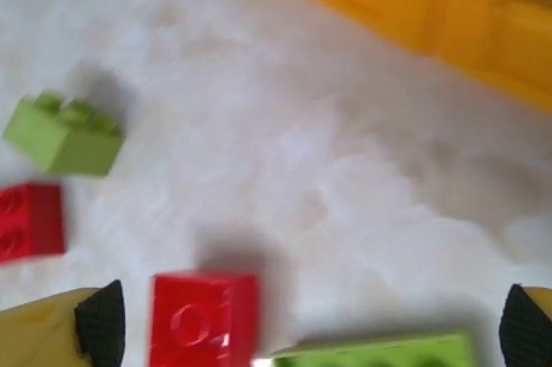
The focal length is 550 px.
(1) Is the gripper located right or left of the stray lime brick at pixel 74,138 in the camera view?
A: right
B: left
Solution: A
(2) If the gripper's fingertips can travel only 340 millimeters, is the red lego at pixel 9,224 out of reach?
A: Yes
B: No
Solution: B
(3) Which way, up or down in the image, would the stray lime brick at pixel 74,138 have to slide to end up at the red lego at pixel 9,224?
A: down
B: up
Solution: A
